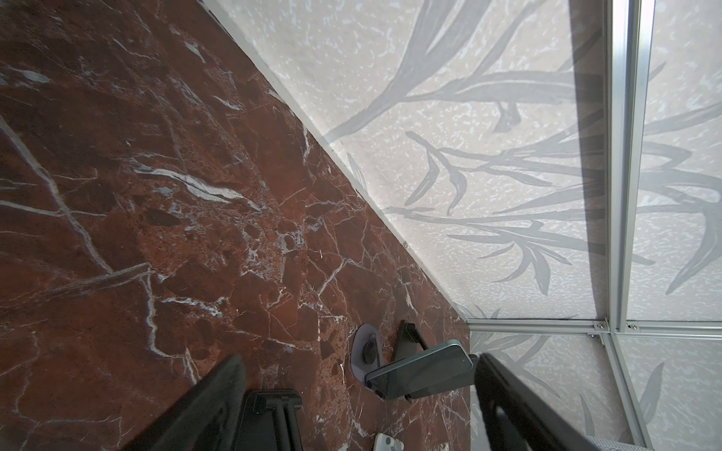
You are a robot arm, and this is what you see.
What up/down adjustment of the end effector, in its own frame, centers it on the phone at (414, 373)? 0.253 metres down.
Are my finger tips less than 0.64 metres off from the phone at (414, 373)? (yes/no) Yes.
